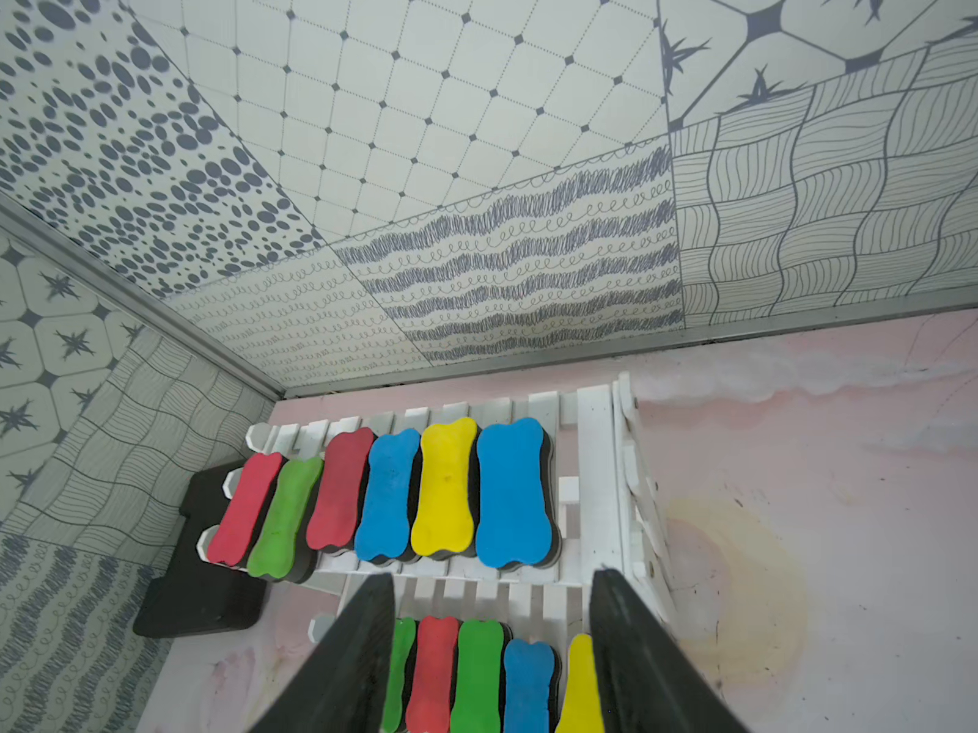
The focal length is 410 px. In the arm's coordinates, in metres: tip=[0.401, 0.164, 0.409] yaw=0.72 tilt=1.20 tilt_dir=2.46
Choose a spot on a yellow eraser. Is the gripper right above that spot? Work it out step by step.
Yellow eraser: at (442, 528)
Spot straight below the gripper: (659, 695)
Offset right in the picture ≈ -0.066 m
Offset up in the picture ≈ 0.052 m
Picture right, in the arm's axes = (cos(yaw), sin(yaw)) = (cos(0.72), sin(0.72)) = (0.752, 0.659)
Picture up, in the arm's axes = (-sin(yaw), cos(yaw)) = (-0.659, 0.752)
Move = offset right × picture right + offset up × picture up = -0.066 × (0.752, 0.659) + 0.052 × (-0.659, 0.752) = (-0.084, -0.004) m
Goal = tip + move = (0.401, 0.164) + (-0.084, -0.004) = (0.317, 0.160) m
Length of the move = √((-0.084)² + (-0.004)²) = 0.084 m
Lined up (within 0.02 m)? 0.084 ≥ 0.02, so no
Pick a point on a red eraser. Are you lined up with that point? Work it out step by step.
Red eraser: at (231, 543)
Spot straight below the gripper: (659, 695)
Offset right in the picture ≈ -0.223 m
Offset up in the picture ≈ 0.063 m
Picture right, in the arm's axes = (cos(yaw), sin(yaw)) = (cos(0.72), sin(0.72)) = (0.752, 0.659)
Picture up, in the arm's axes = (-sin(yaw), cos(yaw)) = (-0.659, 0.752)
Move = offset right × picture right + offset up × picture up = -0.223 × (0.752, 0.659) + 0.063 × (-0.659, 0.752) = (-0.209, -0.100) m
Goal = tip + move = (0.401, 0.164) + (-0.209, -0.100) = (0.192, 0.064) m
Length of the move = √((-0.209)² + (-0.100)²) = 0.232 m
Lined up (within 0.02 m)? 0.232 ≥ 0.02, so no
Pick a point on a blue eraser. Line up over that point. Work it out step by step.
Blue eraser: at (393, 466)
Spot straight below the gripper: (659, 695)
Offset right in the picture ≈ -0.104 m
Offset up in the picture ≈ 0.091 m
Picture right, in the arm's axes = (cos(yaw), sin(yaw)) = (cos(0.72), sin(0.72)) = (0.752, 0.659)
Picture up, in the arm's axes = (-sin(yaw), cos(yaw)) = (-0.659, 0.752)
Move = offset right × picture right + offset up × picture up = -0.104 × (0.752, 0.659) + 0.091 × (-0.659, 0.752) = (-0.138, 0.000) m
Goal = tip + move = (0.401, 0.164) + (-0.138, 0.000) = (0.263, 0.164) m
Length of the move = √((-0.138)² + 0.000²) = 0.138 m
Lined up before moving (within 0.02 m)? 0.138 ≥ 0.02, so no
